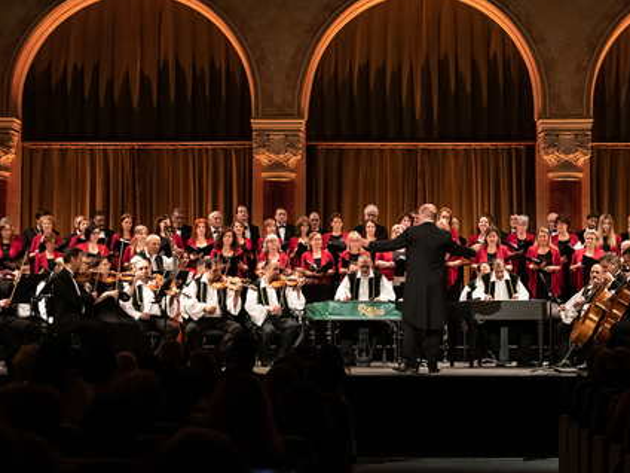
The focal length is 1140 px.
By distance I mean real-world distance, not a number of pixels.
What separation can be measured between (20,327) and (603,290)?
5410 mm

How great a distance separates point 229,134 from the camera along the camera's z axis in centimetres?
1594

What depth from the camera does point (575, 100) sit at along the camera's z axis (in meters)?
14.1

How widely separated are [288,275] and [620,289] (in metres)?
3.36

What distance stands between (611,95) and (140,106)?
6.50 metres

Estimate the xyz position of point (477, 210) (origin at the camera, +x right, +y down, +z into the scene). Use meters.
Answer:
(2.25, -0.36, 15.68)

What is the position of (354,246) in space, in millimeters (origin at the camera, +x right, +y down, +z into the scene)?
(393, 96, 11322)

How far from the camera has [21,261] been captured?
12.5 metres

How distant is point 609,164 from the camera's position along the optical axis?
1554 centimetres

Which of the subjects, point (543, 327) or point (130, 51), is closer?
point (543, 327)

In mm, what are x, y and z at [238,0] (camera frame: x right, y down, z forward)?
(-943, -2928, 14358)

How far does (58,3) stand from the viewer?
1435 centimetres

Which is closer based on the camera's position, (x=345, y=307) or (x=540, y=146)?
(x=345, y=307)

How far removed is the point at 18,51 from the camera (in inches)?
564

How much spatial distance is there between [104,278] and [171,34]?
229 inches

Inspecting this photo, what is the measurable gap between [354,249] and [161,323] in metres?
2.04

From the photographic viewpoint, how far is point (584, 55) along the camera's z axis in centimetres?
1402

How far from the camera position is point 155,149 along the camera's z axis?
52.4 ft

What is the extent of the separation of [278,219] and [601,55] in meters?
4.59

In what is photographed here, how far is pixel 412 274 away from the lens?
9.38 meters

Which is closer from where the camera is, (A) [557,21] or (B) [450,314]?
(B) [450,314]
